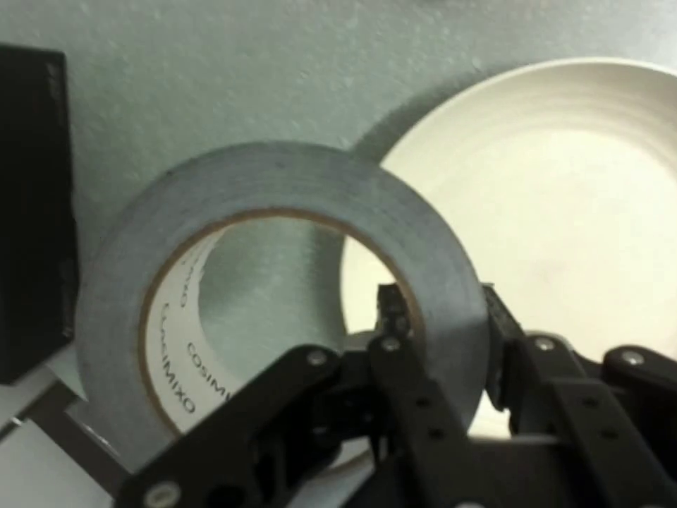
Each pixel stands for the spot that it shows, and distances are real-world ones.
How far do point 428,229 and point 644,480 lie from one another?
0.080 metres

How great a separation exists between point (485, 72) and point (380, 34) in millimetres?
66

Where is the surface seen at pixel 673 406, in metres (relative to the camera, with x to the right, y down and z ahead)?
(0.069, 0.032, 0.107)

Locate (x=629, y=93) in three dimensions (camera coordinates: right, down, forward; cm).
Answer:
(16.0, -8.8, 28.4)

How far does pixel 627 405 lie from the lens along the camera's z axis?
0.115 metres

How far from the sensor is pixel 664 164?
0.300 metres

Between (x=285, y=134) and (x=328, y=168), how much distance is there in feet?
0.663

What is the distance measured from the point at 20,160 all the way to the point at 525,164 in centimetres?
30.1

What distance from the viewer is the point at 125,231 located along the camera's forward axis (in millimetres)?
141

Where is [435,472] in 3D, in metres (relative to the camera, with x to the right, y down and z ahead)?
(0.015, 0.033, 0.079)

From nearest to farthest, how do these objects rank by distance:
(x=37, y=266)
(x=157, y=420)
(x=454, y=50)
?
(x=157, y=420) → (x=454, y=50) → (x=37, y=266)

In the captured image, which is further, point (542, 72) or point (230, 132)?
point (230, 132)

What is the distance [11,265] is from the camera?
0.313 m

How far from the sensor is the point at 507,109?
0.296m

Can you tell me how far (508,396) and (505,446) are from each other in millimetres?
41

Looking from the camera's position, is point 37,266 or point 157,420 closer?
point 157,420

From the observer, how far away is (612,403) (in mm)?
97

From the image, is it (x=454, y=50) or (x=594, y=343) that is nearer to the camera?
(x=454, y=50)

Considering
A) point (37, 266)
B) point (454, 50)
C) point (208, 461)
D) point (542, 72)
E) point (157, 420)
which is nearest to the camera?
point (208, 461)

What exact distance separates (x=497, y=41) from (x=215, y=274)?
0.772ft

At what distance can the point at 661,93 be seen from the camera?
27.8 cm

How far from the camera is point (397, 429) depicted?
9.2cm

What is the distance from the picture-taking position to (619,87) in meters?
0.282
